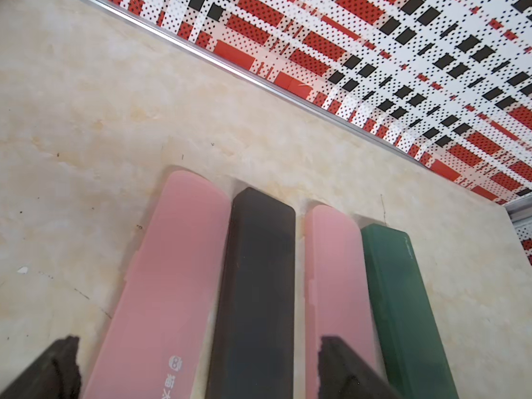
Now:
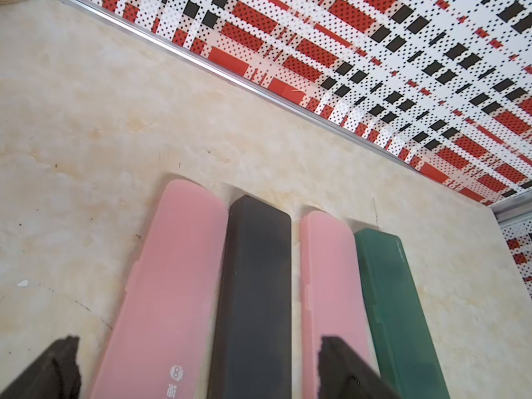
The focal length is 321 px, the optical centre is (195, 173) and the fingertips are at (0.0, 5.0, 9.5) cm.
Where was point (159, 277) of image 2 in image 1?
[159, 268]
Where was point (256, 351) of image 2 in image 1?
[257, 344]
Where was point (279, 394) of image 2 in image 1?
[280, 389]
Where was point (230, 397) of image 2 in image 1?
[229, 391]
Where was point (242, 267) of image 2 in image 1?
[244, 260]
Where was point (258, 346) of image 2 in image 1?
[259, 341]
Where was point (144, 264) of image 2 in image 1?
[144, 255]
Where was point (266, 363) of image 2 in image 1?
[267, 357]
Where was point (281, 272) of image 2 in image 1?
[284, 267]
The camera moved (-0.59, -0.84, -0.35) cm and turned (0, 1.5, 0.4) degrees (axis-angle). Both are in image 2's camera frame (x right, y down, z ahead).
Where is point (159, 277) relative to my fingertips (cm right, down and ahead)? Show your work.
Same point in image 1: (159, 268)
Lens distortion: small
Without the rotation = (159, 268) rotated by (0, -1.5, -0.4) degrees = (151, 269)
Shift in x = 151 − 159 = -8 px, too small to triangulate
Estimated depth ≈ 28.5 cm
Right of the camera ≈ -3.2 cm
Down from the camera ≈ 8.7 cm
Offset = (right, down, depth) − fingertips = (-3.2, 8.7, 28.5) − (0.0, 5.0, 9.5) = (-3.2, 3.7, 19.0) cm
Is that point where the fingertips would close? no
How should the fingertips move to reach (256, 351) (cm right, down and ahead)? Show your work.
Same point in image 1: (257, 344)
Lens distortion: small
Without the rotation = (257, 344) rotated by (0, -1.5, -0.4) degrees = (250, 343)
Shift in y = 343 − 351 = -8 px, too small to triangulate
Estimated depth ≈ 27.3 cm
Right of the camera ≈ 5.2 cm
Down from the camera ≈ 14.2 cm
Offset = (right, down, depth) − fingertips = (5.2, 14.2, 27.3) − (0.0, 5.0, 9.5) = (5.2, 9.2, 17.8) cm
Is that point where the fingertips would close? no
